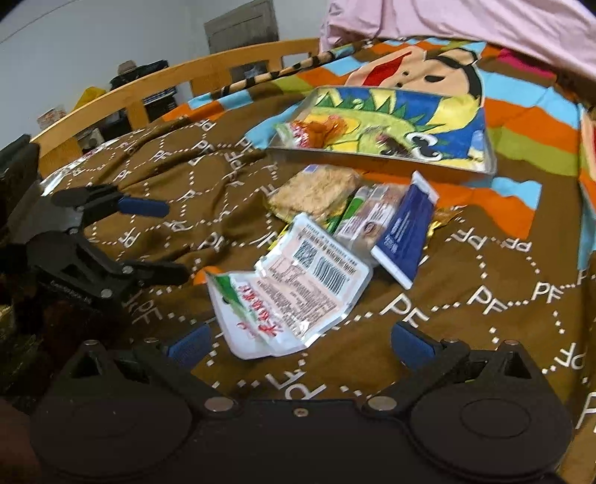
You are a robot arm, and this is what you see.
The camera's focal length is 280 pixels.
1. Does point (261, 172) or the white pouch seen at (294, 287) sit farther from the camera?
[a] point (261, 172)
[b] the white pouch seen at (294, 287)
[a]
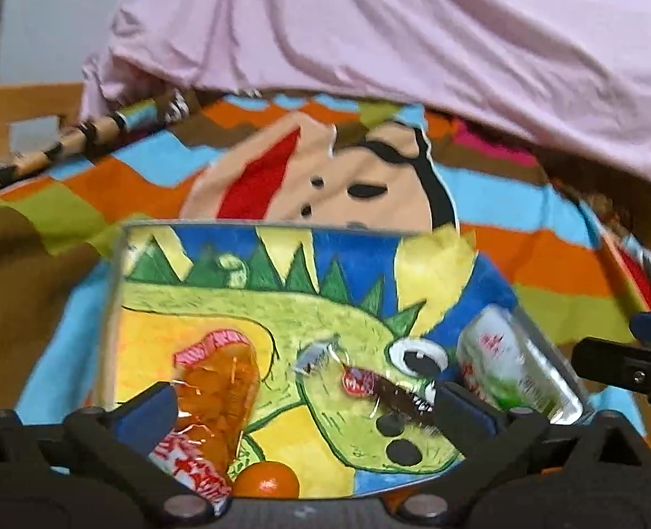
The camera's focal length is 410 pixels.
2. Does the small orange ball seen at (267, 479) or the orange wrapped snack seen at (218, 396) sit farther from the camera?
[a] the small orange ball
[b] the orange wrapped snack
[b]
